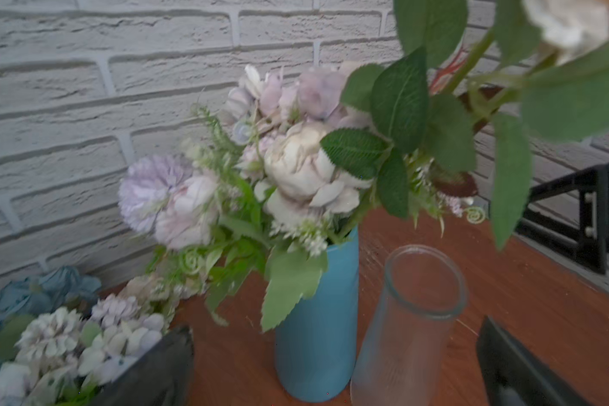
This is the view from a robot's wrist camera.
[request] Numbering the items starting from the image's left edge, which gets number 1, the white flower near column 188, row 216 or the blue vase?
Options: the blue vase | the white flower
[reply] the white flower
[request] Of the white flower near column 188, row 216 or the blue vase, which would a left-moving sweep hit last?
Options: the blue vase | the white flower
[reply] the white flower
